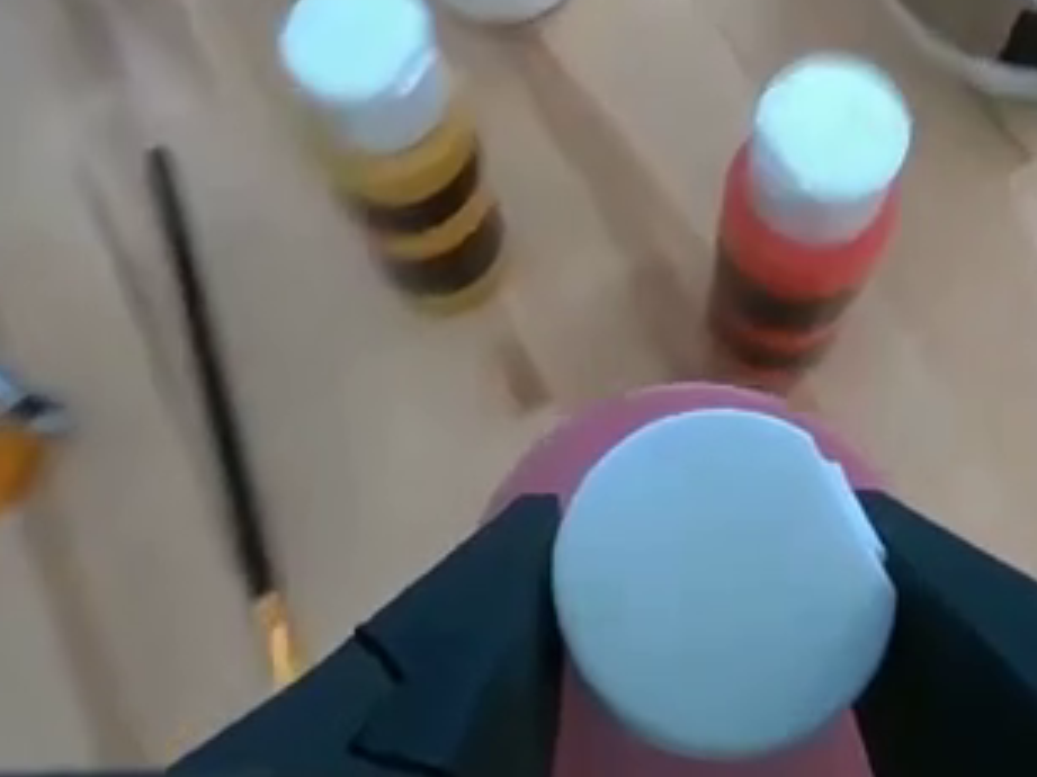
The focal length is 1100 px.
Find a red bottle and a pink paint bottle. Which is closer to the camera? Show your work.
Red bottle: pixel (808, 190), depth ~ 18.6 cm
Pink paint bottle: pixel (727, 596), depth ~ 8.8 cm
Compare the depths: 8.8 < 18.6
Closer: pink paint bottle
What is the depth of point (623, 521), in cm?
9.0
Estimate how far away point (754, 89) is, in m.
0.31
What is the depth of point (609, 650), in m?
0.09
